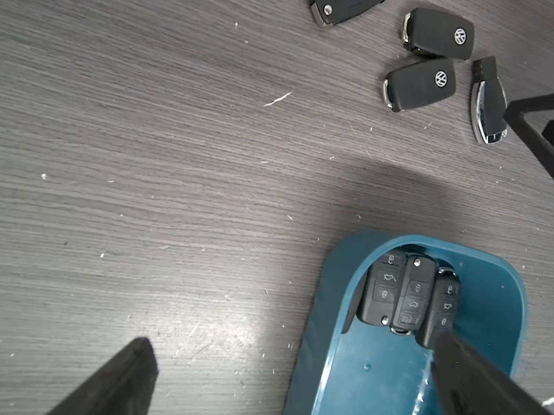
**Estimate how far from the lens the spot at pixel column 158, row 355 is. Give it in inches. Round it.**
9 inches or so.

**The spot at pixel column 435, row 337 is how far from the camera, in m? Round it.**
Somewhere near 0.26 metres.

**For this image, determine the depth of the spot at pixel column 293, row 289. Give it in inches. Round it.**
About 10 inches from the camera.

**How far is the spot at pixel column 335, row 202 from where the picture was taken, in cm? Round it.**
Somewhere near 25 centimetres.

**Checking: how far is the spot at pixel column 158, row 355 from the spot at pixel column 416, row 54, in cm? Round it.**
Just about 31 centimetres.

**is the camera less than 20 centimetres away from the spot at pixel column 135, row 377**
Yes

